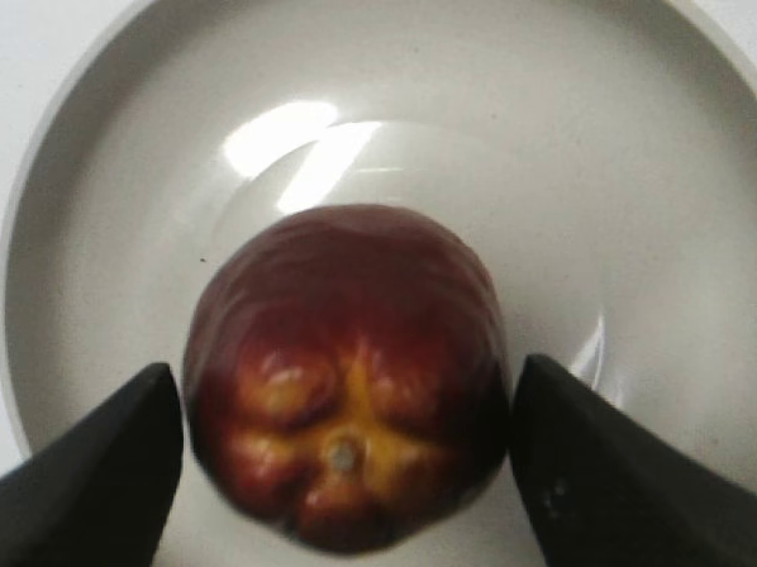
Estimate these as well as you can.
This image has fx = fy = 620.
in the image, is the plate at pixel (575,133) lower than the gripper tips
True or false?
False.
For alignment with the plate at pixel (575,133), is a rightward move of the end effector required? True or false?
True
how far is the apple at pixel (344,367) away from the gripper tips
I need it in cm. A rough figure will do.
approx 3 centimeters
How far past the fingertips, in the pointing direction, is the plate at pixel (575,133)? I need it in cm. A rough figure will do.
About 6 centimeters along the axis.
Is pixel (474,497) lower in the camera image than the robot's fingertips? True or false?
True.
